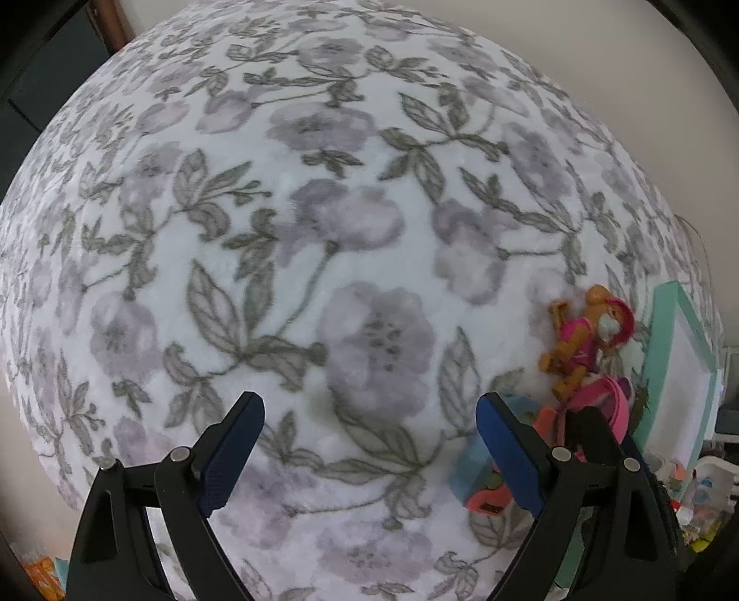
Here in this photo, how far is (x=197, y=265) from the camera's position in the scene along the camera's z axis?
14.2 cm

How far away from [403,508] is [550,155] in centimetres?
28.5

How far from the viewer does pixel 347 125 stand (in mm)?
162

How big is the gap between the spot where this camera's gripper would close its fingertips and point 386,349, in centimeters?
2.6

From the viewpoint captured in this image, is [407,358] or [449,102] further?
[449,102]

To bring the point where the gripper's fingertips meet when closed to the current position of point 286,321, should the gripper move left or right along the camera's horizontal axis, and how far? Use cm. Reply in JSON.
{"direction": "left", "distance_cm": 4.2}

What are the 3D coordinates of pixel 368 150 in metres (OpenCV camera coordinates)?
(0.000, -0.107, 0.160)

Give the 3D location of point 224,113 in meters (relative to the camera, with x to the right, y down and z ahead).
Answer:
(-0.112, -0.158, 0.157)

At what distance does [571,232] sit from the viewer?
0.548 ft

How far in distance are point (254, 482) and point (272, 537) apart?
0.04 metres

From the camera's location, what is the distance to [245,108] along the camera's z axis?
159 mm

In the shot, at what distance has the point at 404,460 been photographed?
139 mm

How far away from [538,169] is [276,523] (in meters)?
0.30

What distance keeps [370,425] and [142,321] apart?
0.15m

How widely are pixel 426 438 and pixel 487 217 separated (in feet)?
0.45

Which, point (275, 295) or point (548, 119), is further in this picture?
point (548, 119)

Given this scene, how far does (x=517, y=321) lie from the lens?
0.15m

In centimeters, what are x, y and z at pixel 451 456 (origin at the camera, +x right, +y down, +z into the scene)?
(4.7, 7.8, 14.1)

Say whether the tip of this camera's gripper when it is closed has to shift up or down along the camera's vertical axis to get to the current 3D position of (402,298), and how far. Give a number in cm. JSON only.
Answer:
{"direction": "up", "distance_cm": 4.5}

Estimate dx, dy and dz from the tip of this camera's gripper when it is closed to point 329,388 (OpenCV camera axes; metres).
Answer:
(-0.020, 0.001, 0.010)

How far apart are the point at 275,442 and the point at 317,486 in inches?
1.31

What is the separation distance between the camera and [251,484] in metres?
0.13

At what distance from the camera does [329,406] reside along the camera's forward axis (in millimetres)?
139

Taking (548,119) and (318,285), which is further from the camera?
(548,119)

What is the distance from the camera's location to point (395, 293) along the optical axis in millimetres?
150
